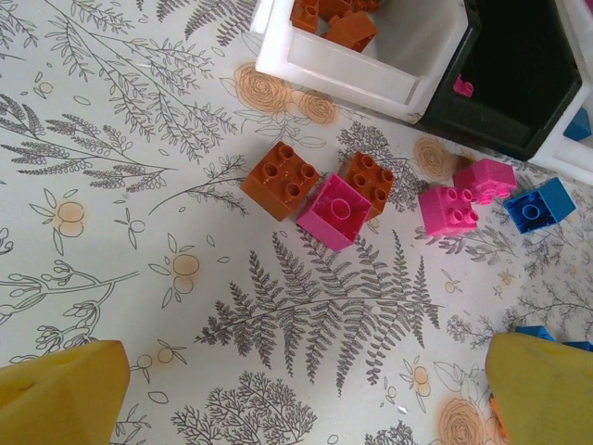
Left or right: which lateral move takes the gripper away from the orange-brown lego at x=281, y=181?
right
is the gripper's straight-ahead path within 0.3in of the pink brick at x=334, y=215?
no
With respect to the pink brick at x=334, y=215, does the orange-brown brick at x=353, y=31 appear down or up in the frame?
up
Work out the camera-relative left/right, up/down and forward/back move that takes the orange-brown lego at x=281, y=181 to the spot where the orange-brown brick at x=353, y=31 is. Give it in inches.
right 1.9 / up 4.3 / forward 1.9
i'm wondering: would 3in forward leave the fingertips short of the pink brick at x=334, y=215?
yes
